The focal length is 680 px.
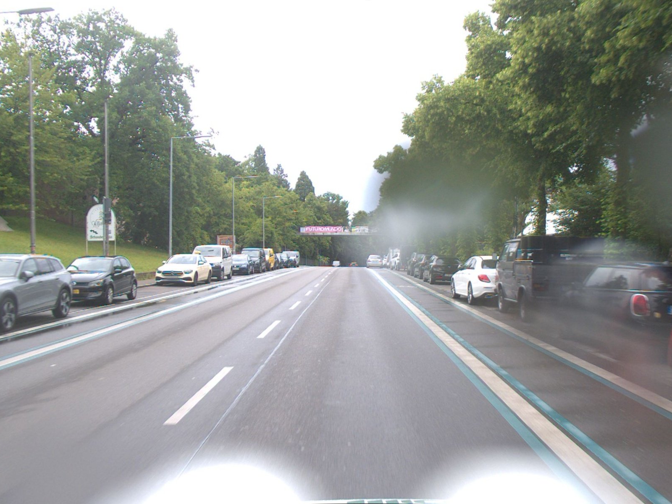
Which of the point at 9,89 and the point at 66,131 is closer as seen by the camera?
the point at 9,89

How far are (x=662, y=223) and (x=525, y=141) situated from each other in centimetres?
783

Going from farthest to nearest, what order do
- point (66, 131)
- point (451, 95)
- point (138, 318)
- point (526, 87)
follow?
point (66, 131) > point (451, 95) > point (526, 87) > point (138, 318)

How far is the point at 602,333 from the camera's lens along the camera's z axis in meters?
10.8

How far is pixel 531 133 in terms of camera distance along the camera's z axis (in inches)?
993

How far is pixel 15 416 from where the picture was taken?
658cm

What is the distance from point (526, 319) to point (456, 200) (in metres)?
27.4

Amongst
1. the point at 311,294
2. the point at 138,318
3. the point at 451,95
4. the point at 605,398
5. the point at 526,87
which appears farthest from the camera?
the point at 451,95

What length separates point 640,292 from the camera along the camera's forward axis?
9733mm

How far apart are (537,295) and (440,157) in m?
28.0

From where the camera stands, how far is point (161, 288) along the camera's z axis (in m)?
29.3

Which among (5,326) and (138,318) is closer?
(5,326)

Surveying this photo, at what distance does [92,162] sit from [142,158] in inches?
219

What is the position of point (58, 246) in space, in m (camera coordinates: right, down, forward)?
(-17.10, -0.35, 42.63)

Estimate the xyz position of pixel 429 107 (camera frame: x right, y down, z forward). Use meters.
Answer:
(3.52, -5.18, 25.34)

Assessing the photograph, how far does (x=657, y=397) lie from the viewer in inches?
281

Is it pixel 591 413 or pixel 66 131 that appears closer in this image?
pixel 591 413

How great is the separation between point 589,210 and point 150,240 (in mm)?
45765

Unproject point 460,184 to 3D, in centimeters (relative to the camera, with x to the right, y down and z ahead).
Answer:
(780, -401, 4209)

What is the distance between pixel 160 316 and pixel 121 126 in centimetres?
4848

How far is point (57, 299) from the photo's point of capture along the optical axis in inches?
647

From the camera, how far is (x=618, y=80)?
15.3 meters

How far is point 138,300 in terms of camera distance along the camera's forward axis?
74.3ft
